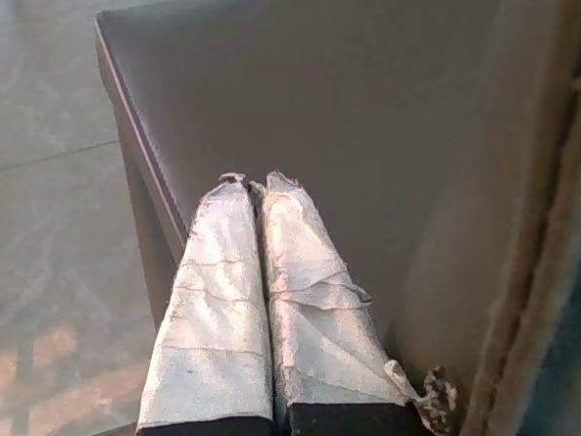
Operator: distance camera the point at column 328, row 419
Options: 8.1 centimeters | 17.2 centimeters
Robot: 8.1 centimeters
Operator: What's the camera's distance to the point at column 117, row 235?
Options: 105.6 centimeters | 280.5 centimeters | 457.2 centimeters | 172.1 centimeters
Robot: 105.6 centimeters
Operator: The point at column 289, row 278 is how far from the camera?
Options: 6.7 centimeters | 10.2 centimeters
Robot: 10.2 centimeters
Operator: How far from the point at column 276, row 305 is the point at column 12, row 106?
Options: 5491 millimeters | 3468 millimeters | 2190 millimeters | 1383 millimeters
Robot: 1383 millimeters
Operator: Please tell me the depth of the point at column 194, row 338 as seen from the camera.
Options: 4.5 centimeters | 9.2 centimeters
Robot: 9.2 centimeters
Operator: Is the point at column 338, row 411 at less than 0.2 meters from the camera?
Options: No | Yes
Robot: Yes
